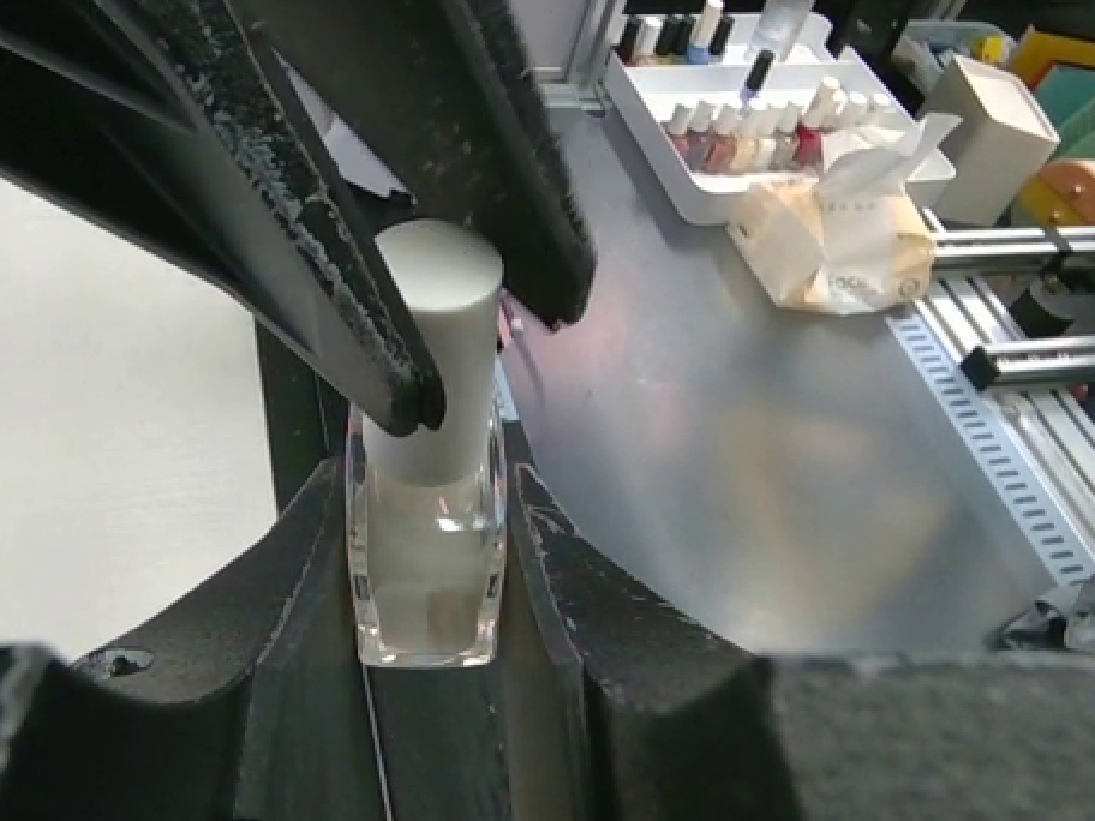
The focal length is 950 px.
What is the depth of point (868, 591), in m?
0.595
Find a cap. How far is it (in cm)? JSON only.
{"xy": [443, 325], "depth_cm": 9.8}
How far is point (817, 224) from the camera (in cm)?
72.6
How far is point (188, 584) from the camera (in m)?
0.526
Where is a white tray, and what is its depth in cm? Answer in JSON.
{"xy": [656, 152], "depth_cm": 82.4}
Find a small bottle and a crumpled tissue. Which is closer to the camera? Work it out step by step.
Small bottle: at (431, 562), depth ≈ 12.2 cm
Crumpled tissue: at (839, 241), depth ≈ 73.5 cm
Depths: 12.2 < 73.5
Answer: small bottle
